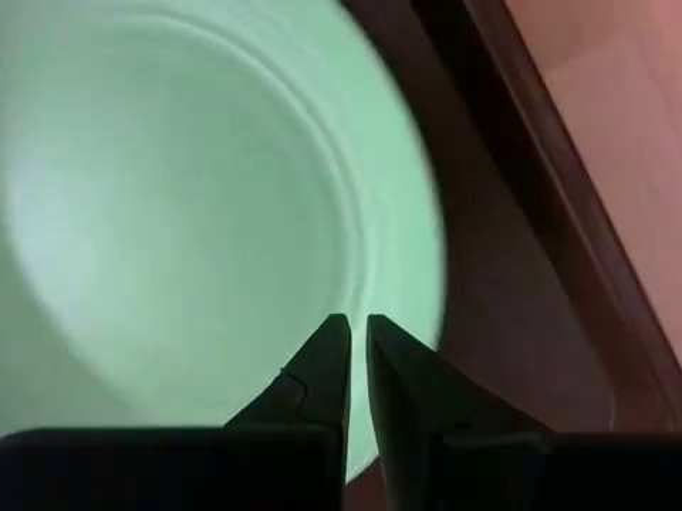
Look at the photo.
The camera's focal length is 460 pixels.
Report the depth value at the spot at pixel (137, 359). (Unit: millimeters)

225mm

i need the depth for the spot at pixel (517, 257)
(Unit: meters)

0.179m

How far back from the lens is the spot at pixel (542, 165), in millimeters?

166mm

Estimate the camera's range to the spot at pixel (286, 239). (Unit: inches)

7.5in

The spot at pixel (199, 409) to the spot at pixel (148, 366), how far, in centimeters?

3.3cm

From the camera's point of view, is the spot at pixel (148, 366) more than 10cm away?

yes

